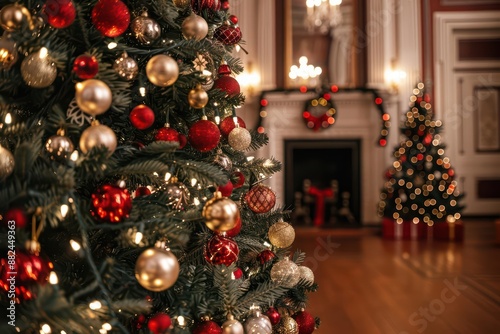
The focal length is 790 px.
Question: Work out how far the gold ball ornament at x=156, y=269 is from the camera's viewpoint.
(A) 0.84 m (B) 1.48 m (C) 2.60 m
Answer: (B)

Question: Not the length, the width: how wide is the red ornament at x=111, y=203?
(A) 0.05 m (B) 0.04 m (C) 0.08 m
Answer: (C)

Question: How wide do my fingers need to spread to hold the silver ornament at x=145, y=29?
(A) 0.06 m (B) 0.04 m
Answer: (A)

Question: What does the gold ball ornament at x=156, y=269 measure across?
(A) 0.08 m (B) 0.04 m
Answer: (A)

